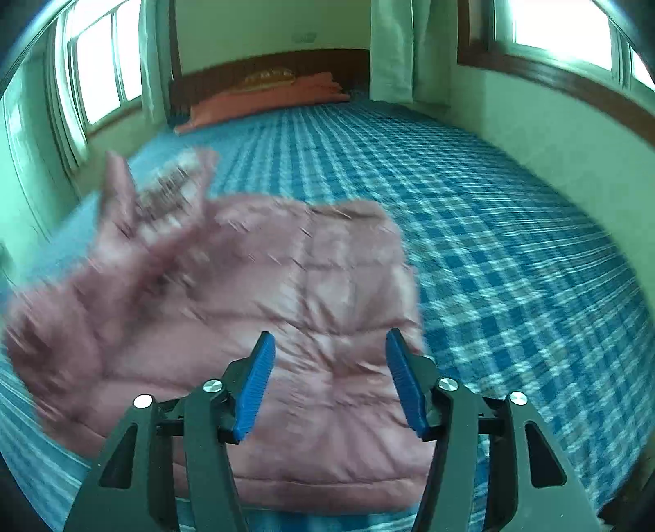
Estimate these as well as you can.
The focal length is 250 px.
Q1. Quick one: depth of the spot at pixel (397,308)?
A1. 18.6 cm

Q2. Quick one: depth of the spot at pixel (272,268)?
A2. 22.4 cm

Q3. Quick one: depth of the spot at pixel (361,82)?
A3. 133.3 cm

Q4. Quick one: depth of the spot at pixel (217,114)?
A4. 104.3 cm

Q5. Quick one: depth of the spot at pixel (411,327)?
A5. 17.4 cm

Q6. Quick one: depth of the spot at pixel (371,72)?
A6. 66.4 cm

